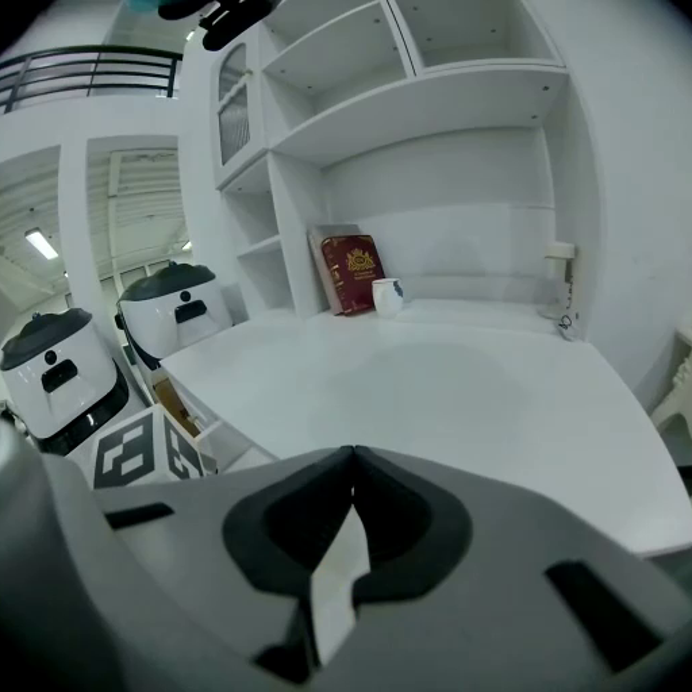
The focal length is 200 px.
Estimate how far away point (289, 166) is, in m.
0.479
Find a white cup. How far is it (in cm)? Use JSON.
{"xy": [385, 295], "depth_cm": 48.2}
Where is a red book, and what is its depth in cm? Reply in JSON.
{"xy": [354, 254], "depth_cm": 57.3}
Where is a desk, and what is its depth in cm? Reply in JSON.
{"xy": [458, 379], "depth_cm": 24.9}
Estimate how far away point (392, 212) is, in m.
0.574
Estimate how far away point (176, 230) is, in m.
3.425
